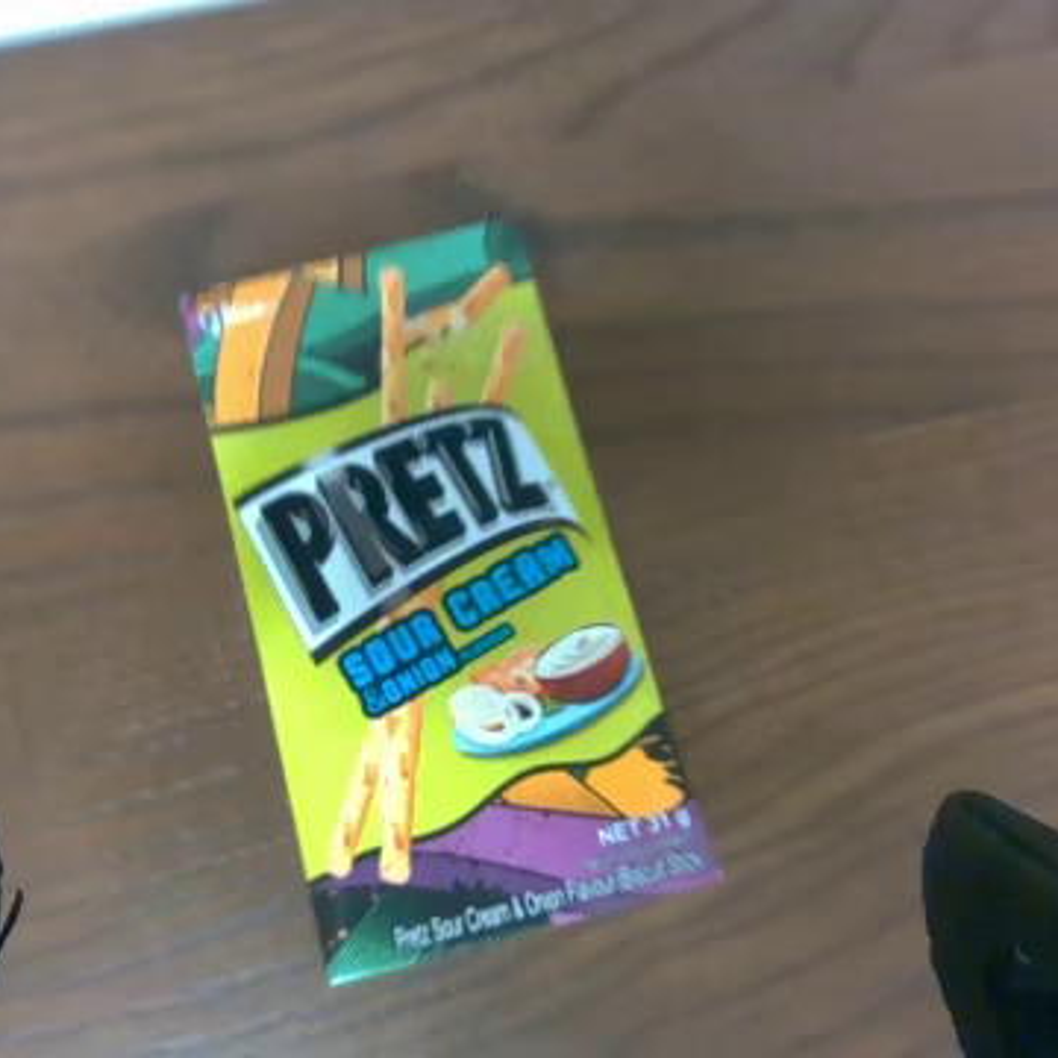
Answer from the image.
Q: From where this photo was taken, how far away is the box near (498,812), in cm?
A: Roughly 18.5 cm.
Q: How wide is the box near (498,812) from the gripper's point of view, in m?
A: Roughly 0.075 m.
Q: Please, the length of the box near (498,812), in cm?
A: Roughly 14.7 cm.
